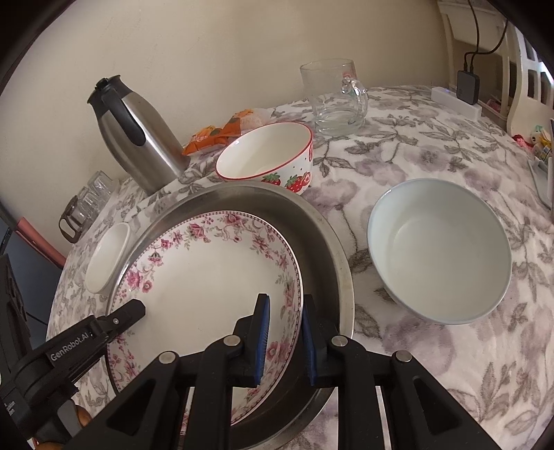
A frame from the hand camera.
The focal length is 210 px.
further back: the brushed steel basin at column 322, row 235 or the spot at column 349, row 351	The brushed steel basin at column 322, row 235.
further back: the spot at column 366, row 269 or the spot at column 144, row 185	The spot at column 144, row 185.
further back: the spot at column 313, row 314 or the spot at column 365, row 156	The spot at column 365, row 156.
